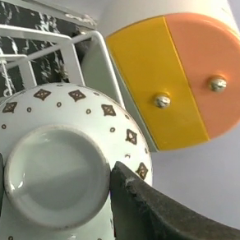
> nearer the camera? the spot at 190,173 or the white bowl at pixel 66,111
The white bowl at pixel 66,111 sits closer.
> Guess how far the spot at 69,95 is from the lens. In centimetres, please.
Estimated at 16.7 centimetres.
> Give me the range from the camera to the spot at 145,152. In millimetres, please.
Around 179 millimetres.
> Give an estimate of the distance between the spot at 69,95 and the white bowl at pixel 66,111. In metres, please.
About 0.011 metres apart.
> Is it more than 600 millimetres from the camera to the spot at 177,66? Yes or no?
no
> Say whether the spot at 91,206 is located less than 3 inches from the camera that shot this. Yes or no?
no
